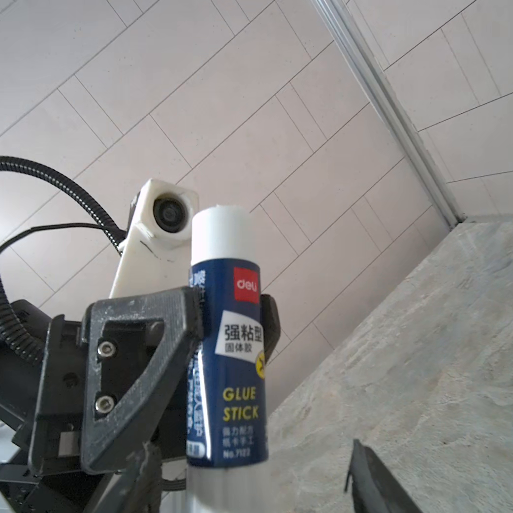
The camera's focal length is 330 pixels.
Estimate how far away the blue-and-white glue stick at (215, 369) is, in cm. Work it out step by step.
True size ≈ 2.3 cm
Opposite edges: (189, 370), (264, 369)
Size in the image = √((264 − 189)² + (370 − 369)²) = 75 px
Distance from the camera = focal length × true size ÷ size in the image = 330 × 2.3 ÷ 75 = 10.1 cm
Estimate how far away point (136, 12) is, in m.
0.59
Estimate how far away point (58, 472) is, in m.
0.14
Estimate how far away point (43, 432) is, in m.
0.14
